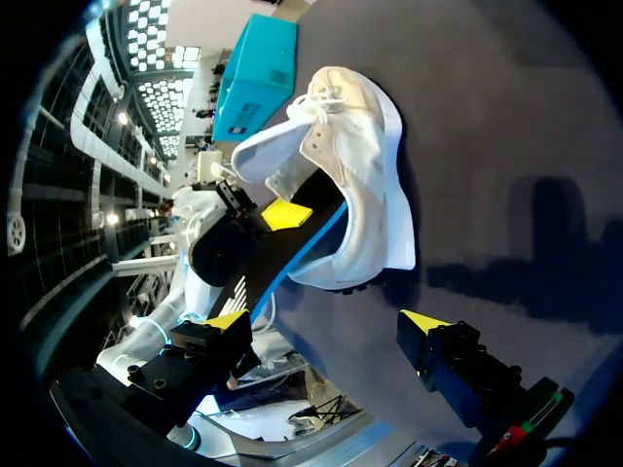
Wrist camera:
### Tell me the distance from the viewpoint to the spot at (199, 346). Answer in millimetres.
60 millimetres

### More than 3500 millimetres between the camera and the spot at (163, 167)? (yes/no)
yes

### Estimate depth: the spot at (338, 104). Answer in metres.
0.166 metres

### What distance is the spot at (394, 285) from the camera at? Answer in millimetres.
230 millimetres

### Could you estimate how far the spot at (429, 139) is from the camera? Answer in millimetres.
170 millimetres

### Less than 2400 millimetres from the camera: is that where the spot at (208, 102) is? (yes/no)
no

